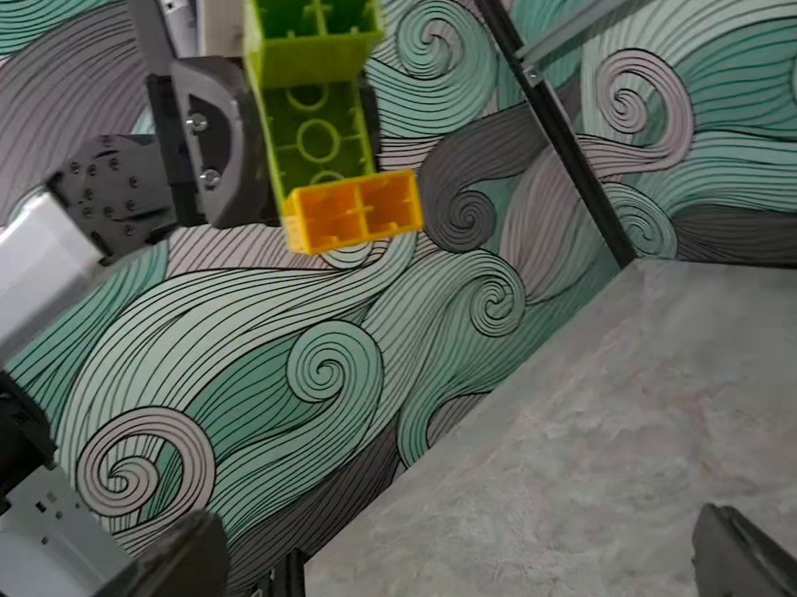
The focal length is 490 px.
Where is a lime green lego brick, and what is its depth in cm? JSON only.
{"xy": [294, 32], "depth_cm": 12.0}
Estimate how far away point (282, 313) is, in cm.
73.5
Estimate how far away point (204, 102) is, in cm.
19.4
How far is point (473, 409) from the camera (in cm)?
76.7
